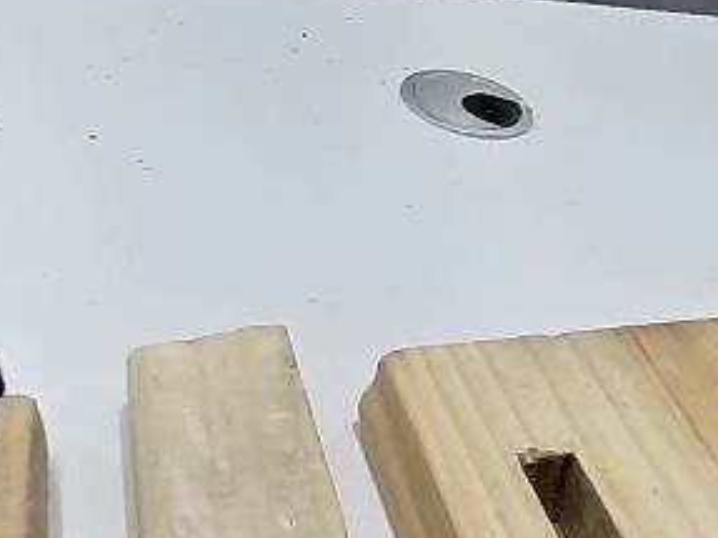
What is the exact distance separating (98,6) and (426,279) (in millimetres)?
217

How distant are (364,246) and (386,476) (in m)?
0.102

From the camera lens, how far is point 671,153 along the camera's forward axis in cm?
34.9

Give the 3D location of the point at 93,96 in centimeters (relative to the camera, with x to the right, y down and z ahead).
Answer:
(-9.8, -6.3, 30.1)

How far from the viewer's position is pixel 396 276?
241mm

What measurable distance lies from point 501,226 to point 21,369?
16.4 cm

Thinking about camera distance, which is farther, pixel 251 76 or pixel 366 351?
pixel 251 76

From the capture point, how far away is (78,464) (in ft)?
0.543

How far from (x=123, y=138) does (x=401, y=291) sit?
0.118 m

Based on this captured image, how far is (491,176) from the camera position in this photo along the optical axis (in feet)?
0.996

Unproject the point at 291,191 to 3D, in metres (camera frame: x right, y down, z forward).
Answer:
(-0.023, -0.027, 0.272)

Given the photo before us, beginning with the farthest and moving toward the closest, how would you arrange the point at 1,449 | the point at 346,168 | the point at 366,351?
the point at 346,168 > the point at 366,351 > the point at 1,449

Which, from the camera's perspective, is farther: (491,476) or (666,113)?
(666,113)

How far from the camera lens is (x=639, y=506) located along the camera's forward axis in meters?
0.142

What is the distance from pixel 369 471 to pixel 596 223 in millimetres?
159

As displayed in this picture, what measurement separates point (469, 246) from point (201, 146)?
4.07 inches

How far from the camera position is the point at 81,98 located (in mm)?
298

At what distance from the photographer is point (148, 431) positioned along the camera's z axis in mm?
149

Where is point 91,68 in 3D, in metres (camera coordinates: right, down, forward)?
(-0.104, -0.077, 0.317)

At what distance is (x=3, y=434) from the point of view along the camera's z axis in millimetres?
146

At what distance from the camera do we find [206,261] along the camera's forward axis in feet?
0.764

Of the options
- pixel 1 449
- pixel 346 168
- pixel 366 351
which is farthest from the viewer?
pixel 346 168

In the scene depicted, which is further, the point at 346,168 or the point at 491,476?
the point at 346,168
